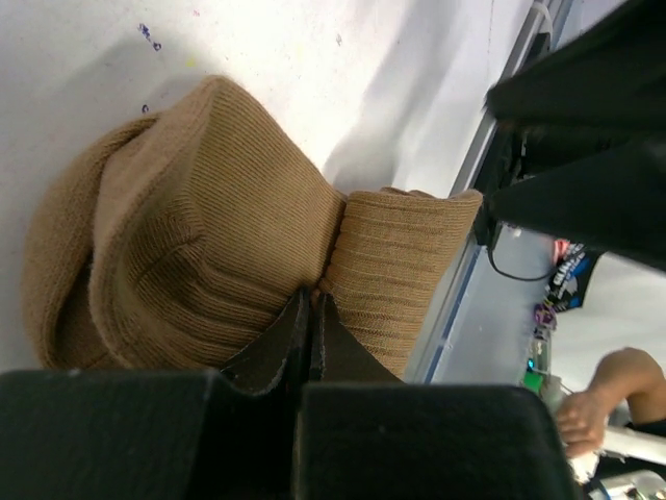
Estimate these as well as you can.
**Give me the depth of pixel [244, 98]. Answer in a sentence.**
Pixel [244, 98] is at a depth of 0.105 metres.

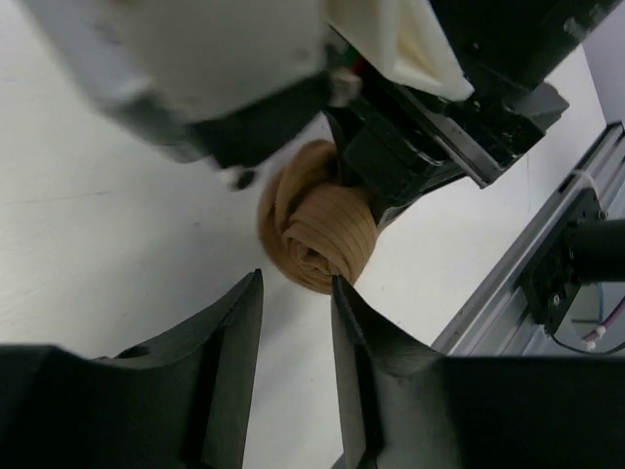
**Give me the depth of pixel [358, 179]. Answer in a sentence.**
Pixel [358, 179] is at a depth of 0.194 metres.

